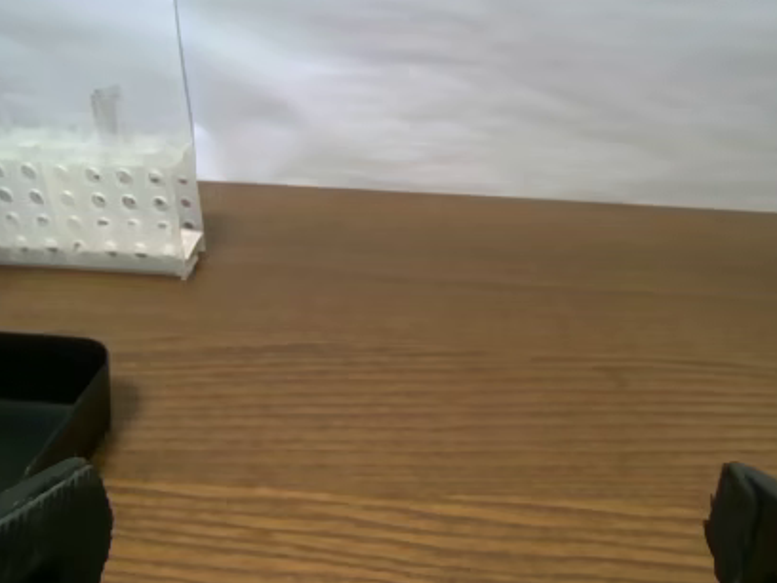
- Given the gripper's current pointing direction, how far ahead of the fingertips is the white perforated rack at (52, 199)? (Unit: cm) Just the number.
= 35.3
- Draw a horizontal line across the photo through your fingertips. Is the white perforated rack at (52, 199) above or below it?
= above
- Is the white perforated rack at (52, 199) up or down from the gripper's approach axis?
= down
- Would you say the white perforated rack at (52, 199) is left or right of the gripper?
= left
